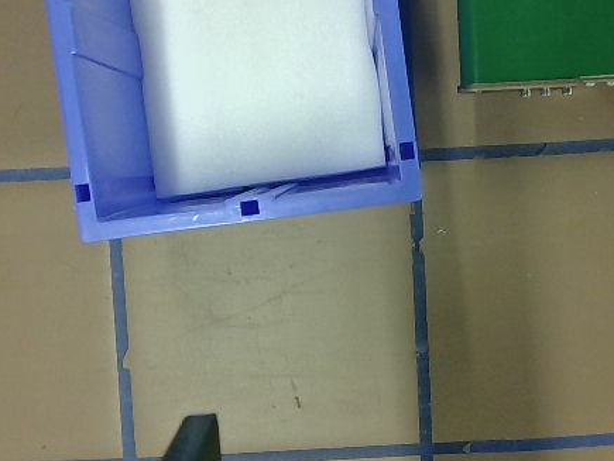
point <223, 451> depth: 550 mm.
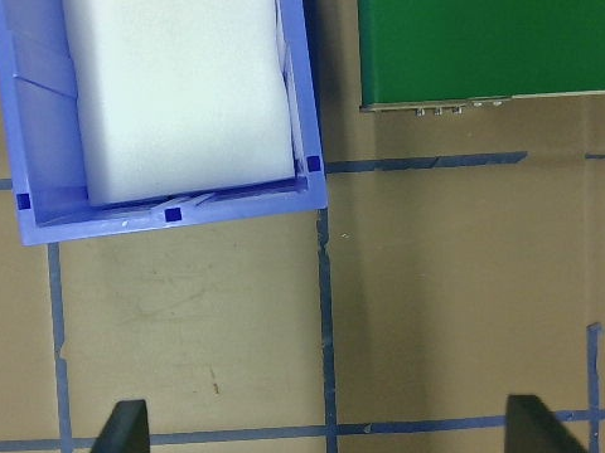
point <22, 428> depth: 528 mm.
